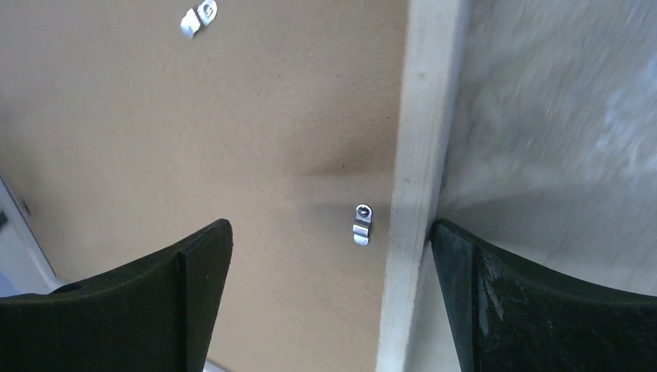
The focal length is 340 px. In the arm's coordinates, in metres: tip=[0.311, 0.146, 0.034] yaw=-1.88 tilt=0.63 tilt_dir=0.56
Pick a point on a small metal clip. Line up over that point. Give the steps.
Small metal clip: at (363, 211)
Spot straight below the gripper: (349, 207)
Gap right in the image ~ 0.007 m
Gap up in the image ~ 0.000 m
Image right, in the arm's axes = (cos(yaw), sin(yaw)) = (cos(-1.88), sin(-1.88)) = (-0.304, -0.953)
Image up, in the arm's axes = (-sin(yaw), cos(yaw)) = (0.953, -0.304)
Move = gap right * image right + gap up * image up = 0.007 * (-0.304, -0.953) + 0.000 * (0.953, -0.304) = (-0.002, -0.007) m
Target = tip + move = (0.311, 0.146) + (-0.002, -0.007) = (0.309, 0.139) m
Length of the move = sqrt((-0.002)**2 + (-0.007)**2) = 0.007 m
Already lined up (within 0.02 m)? 0.007 < 0.02, so yes
